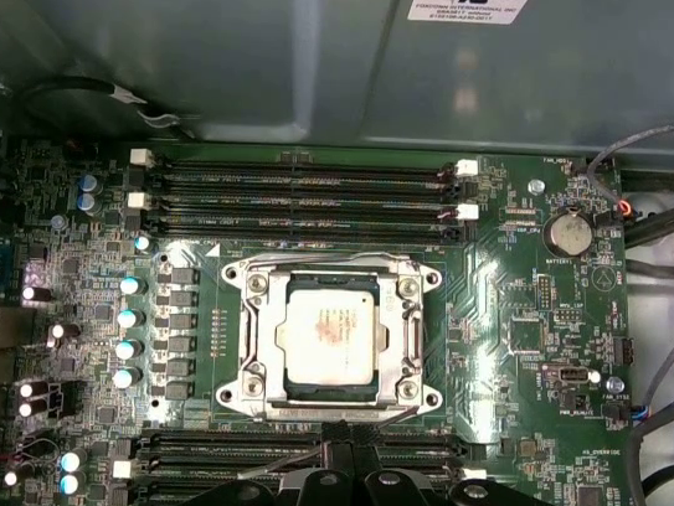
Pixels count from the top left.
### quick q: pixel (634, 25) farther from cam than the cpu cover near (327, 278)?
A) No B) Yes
A

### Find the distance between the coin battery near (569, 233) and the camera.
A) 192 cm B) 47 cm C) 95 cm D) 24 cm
D

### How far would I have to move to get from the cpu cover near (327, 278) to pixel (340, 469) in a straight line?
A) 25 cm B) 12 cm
B

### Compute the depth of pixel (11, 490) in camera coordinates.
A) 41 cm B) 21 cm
B

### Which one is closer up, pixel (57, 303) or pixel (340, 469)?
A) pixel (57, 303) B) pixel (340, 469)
B

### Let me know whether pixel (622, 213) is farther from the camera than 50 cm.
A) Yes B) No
B

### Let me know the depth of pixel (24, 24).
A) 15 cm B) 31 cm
A

